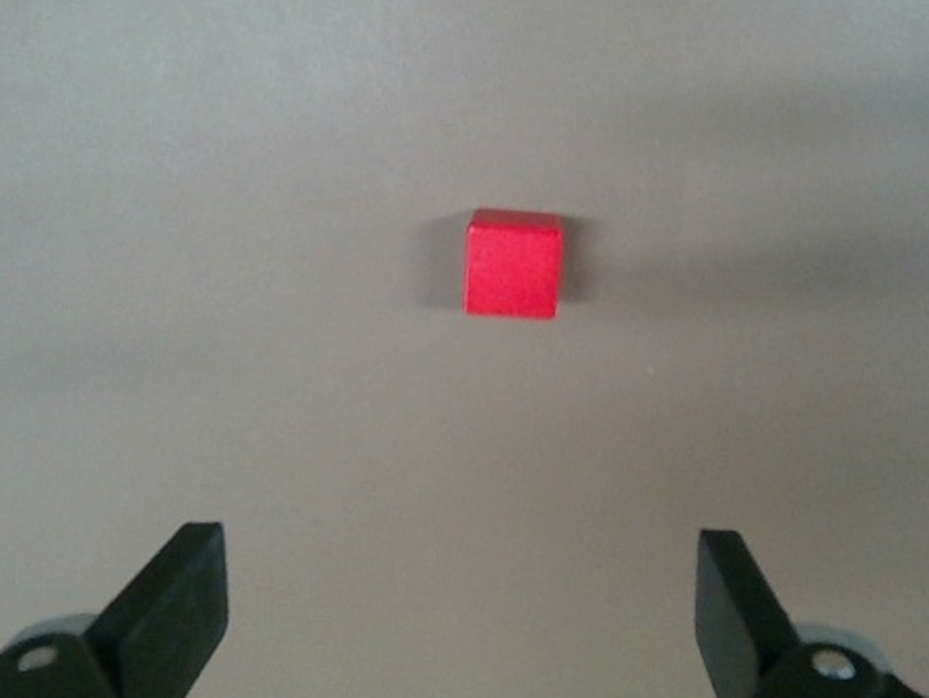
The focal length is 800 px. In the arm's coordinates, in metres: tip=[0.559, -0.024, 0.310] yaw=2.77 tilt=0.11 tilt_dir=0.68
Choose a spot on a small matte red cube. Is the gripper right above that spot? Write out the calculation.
Small matte red cube: at (513, 246)
Spot straight below the gripper: (519, 300)
Offset right in the picture ≈ -0.004 m
Offset up in the picture ≈ 0.029 m
Picture right, in the arm's axes = (cos(yaw), sin(yaw)) = (cos(2.77), sin(2.77)) = (-0.932, 0.363)
Picture up, in the arm's axes = (-sin(yaw), cos(yaw)) = (-0.363, -0.932)
Move = offset right × picture right + offset up × picture up = -0.004 × (-0.932, 0.363) + 0.029 × (-0.363, -0.932) = (-0.007, -0.028) m
Goal = tip + move = (0.559, -0.024) + (-0.007, -0.028) = (0.552, -0.052) m
Distance to move = √((-0.007)² + (-0.028)²) = 0.029 m
Lined up (within 0.02 m)? 0.029 ≥ 0.02, so no
